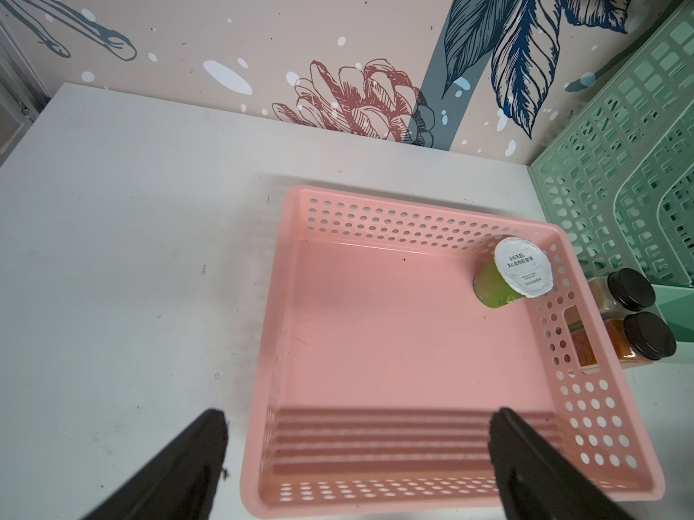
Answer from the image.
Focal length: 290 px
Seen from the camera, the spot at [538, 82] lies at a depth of 431 mm.
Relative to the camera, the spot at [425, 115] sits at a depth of 468 mm.
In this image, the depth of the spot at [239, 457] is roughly 265 mm.
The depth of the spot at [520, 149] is 522 mm.
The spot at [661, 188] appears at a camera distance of 370 mm.
